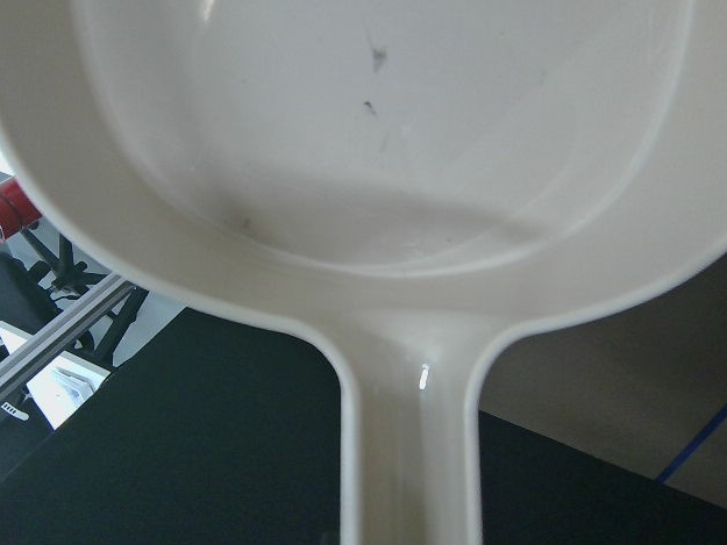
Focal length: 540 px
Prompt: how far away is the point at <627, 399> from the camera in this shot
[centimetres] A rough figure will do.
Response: Roughly 61 cm

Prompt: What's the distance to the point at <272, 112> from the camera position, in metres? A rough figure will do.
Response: Roughly 0.18 m

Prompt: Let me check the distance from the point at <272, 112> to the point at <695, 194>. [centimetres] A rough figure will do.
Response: Roughly 13 cm

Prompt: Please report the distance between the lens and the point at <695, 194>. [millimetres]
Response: Roughly 142 mm

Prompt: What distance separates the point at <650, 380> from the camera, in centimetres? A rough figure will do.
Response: Roughly 58 cm

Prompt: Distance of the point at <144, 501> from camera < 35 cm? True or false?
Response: False

